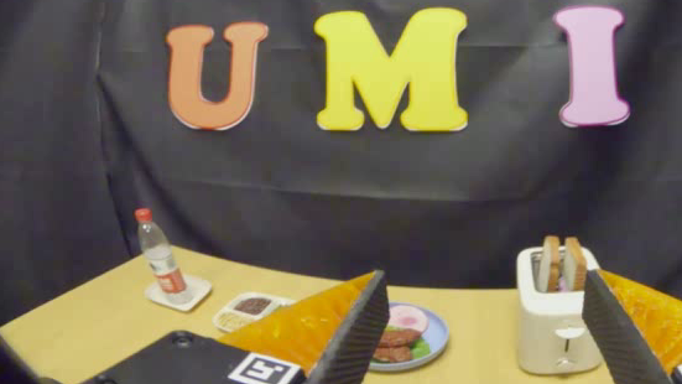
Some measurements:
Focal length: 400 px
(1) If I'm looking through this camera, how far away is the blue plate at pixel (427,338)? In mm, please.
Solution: Approx. 628 mm.
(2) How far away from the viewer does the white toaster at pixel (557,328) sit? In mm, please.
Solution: Approx. 426 mm.
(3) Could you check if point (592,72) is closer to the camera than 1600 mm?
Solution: Yep.
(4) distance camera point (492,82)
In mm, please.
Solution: Approx. 787 mm.
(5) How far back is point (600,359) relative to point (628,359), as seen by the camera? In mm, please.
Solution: Approx. 345 mm.
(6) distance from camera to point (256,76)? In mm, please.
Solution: Approx. 966 mm.
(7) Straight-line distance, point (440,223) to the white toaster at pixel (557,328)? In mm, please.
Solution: Approx. 474 mm.
